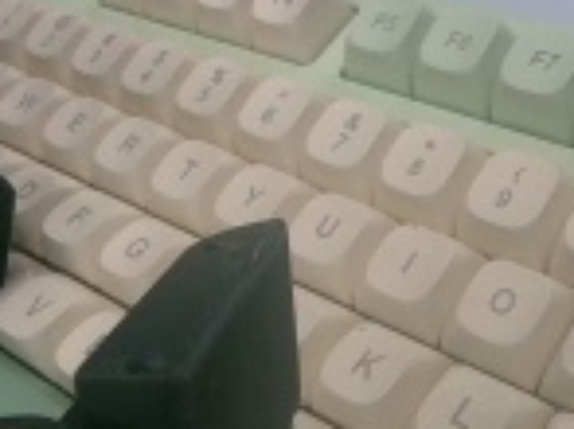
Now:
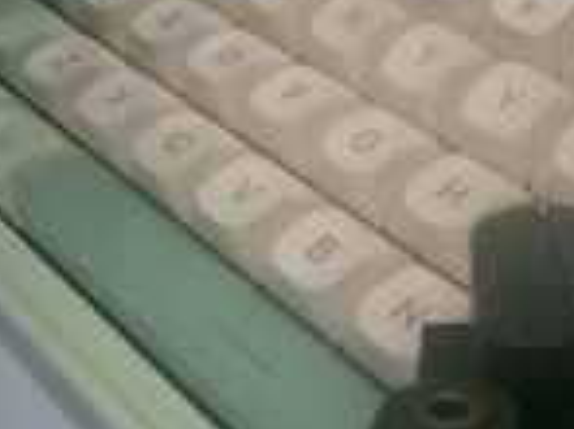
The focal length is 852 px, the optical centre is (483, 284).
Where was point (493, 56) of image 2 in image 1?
[246, 160]
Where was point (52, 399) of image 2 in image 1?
out of view
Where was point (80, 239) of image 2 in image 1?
out of view
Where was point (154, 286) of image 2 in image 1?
out of view
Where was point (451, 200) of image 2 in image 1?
hidden
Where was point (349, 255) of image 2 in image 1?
hidden
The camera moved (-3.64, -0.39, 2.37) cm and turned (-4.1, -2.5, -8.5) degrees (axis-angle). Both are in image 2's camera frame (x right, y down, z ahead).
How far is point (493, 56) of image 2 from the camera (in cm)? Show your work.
In image 1: (246, 160)
Lens distortion: small
With the camera's turn undone = (246, 160) rotated by (4.1, 2.5, 8.5) degrees = (308, 68)
Parallax in x = 308 - 493 = -185 px
Pixels from centre = 308 - 483 = -175 px
Depth = (focal length * move right - pixels from centre * move ahead) / parallax = (852 * (-3.64) - (-175) * 2.37) / (-185) = (-3101.28 - (-414.75)) / (-185) = -2686.53 / (-185) = 14.5 cm
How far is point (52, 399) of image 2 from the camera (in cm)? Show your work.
In image 1: out of view, so can't triangulate
Depth by eye: about 15.2 cm
